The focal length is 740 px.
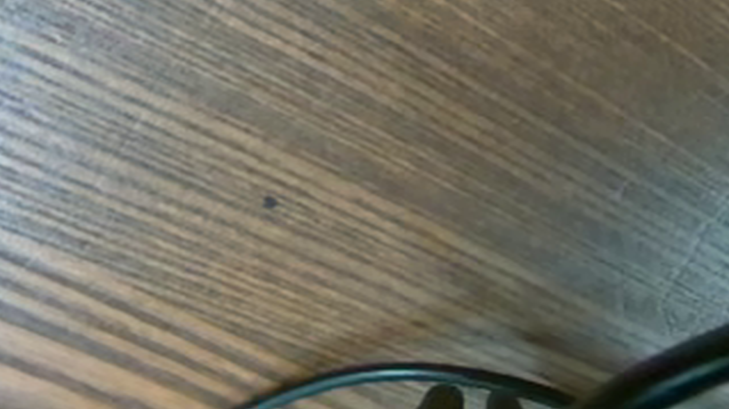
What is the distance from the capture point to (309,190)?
131mm

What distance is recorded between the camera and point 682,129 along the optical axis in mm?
129

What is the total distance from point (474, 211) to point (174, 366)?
0.06 m

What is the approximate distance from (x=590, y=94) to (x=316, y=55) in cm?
4.8

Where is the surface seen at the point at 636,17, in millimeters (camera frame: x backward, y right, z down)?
(-122, 47, -32)

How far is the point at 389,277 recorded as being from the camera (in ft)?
0.45

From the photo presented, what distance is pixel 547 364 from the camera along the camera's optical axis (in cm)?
14.7

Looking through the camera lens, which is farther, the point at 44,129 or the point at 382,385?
the point at 382,385

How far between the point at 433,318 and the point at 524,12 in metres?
0.06

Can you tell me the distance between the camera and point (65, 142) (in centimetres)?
12.6

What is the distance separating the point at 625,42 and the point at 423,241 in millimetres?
50

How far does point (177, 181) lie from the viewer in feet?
0.42

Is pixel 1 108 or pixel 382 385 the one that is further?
pixel 382 385

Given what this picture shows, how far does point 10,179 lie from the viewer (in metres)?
0.13

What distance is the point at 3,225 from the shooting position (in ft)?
0.43

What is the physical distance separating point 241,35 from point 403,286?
0.05 metres

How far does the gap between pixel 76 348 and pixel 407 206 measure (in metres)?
0.06

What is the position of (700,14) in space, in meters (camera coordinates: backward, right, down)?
(-0.122, 0.059, -0.033)

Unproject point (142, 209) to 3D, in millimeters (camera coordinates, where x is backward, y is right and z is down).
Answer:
(-131, -36, 1)

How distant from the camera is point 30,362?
0.14 meters
